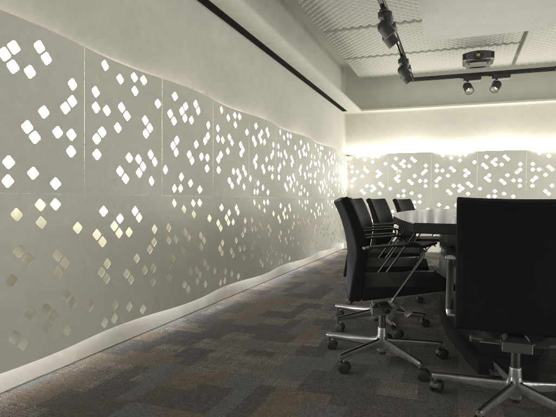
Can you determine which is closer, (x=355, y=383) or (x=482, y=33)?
(x=355, y=383)

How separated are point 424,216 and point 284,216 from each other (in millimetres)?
2287

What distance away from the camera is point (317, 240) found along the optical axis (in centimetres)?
576

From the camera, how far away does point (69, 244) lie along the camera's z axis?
2.06 m

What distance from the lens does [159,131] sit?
266 centimetres

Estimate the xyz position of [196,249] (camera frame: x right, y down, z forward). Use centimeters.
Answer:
(-52, 26, 306)

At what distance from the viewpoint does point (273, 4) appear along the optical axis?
4.41 meters

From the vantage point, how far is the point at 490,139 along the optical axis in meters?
6.59

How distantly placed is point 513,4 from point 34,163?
131 inches

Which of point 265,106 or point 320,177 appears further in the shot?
point 320,177

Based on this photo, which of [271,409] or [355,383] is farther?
[355,383]

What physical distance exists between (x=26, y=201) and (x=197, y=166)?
1310 mm

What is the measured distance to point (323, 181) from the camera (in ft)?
19.3

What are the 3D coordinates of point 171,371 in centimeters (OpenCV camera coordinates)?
(-46, 70, 207)

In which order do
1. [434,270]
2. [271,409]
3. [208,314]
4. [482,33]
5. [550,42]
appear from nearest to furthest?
[271,409]
[208,314]
[482,33]
[434,270]
[550,42]

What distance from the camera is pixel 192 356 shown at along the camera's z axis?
7.43 feet

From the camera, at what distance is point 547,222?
150cm

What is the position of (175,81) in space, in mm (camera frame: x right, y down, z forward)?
(-620, -771, 2917)

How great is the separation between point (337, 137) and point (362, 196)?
0.95m

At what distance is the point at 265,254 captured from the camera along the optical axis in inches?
162

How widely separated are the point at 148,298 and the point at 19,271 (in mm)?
865

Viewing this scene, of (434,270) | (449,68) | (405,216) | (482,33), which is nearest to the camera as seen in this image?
(405,216)

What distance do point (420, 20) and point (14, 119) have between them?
407 centimetres
